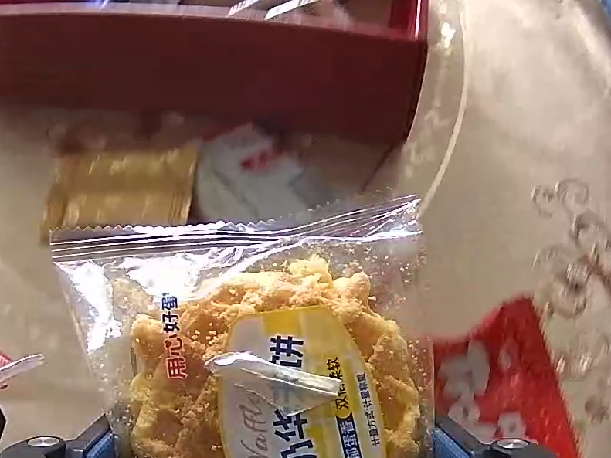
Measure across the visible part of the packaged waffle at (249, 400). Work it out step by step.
Real span ≈ 7.0 cm
Endpoints: (109, 415), (431, 382)
Span in pixels = sqrt((431 - 109)^2 + (415 - 382)^2) = 324 px
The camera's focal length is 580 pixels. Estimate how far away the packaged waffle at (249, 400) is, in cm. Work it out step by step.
Depth = focal length * real span / span in pixels = 580 * 7.0 / 324 = 12.5 cm
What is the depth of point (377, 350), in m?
0.122
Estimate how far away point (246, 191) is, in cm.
26.4
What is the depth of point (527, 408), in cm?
20.7
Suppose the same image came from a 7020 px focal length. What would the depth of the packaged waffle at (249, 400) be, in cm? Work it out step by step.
Depth = focal length * real span / span in pixels = 7020 * 7.0 / 324 = 151.7 cm
